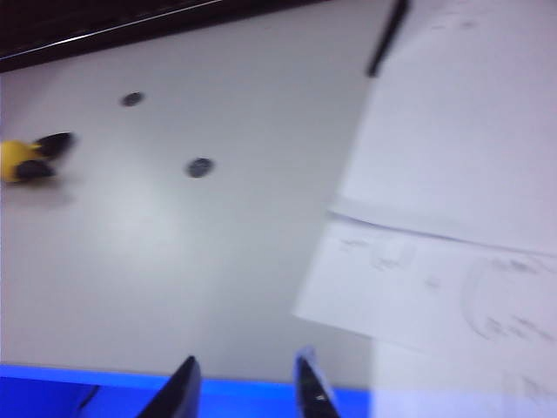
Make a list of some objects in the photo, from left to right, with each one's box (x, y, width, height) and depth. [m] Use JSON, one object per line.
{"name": "yellow and black object", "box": [0, 132, 73, 50], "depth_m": 0.288}
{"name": "small dark disc", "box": [121, 91, 23, 16], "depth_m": 0.351}
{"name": "small dark disc", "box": [186, 158, 28, 21], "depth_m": 0.277}
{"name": "white paper sheet", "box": [295, 219, 262, 169], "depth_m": 0.178}
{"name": "white paper sheet", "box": [332, 0, 225, 254], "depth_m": 0.248}
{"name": "white paper sheet", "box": [370, 341, 144, 77], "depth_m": 0.165}

